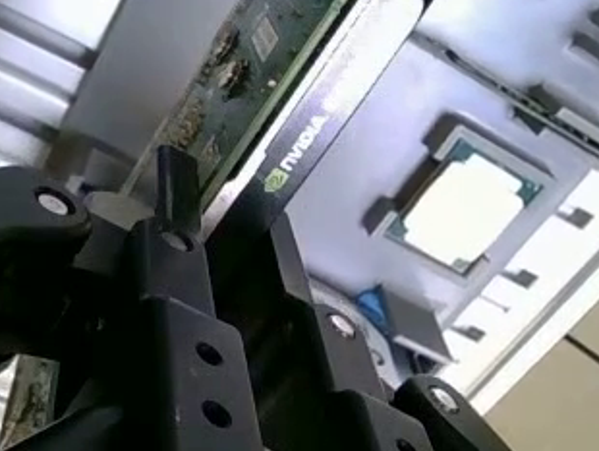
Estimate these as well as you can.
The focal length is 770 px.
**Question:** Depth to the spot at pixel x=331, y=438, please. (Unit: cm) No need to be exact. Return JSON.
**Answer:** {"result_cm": 10}

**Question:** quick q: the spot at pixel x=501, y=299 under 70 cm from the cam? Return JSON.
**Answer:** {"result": true}

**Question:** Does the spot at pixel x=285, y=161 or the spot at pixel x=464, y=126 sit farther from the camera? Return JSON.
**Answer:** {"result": "spot at pixel x=464, y=126"}

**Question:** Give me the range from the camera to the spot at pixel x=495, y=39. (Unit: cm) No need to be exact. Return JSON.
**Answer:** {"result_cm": 33}

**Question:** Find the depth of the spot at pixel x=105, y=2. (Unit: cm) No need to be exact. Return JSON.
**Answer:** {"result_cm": 30}

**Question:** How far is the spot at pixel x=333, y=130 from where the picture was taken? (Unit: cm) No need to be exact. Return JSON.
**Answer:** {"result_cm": 14}

